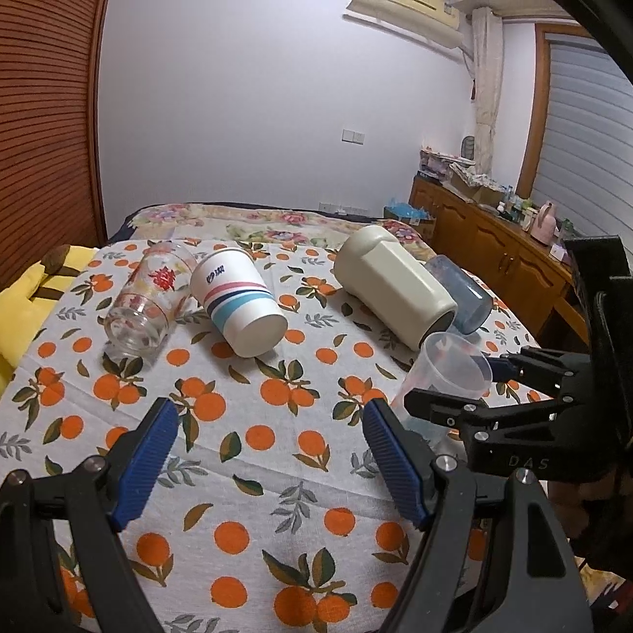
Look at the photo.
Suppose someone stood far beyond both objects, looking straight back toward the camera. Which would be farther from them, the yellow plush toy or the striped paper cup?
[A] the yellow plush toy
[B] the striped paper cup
[B]
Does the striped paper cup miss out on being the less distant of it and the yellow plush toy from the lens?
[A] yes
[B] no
[B]
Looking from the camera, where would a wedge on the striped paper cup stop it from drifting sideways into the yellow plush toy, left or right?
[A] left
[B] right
[A]
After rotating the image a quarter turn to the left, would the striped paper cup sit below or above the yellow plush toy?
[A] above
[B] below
[A]
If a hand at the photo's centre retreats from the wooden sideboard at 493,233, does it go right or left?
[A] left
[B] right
[A]
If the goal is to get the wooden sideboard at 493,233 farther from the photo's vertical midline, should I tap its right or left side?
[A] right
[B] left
[B]
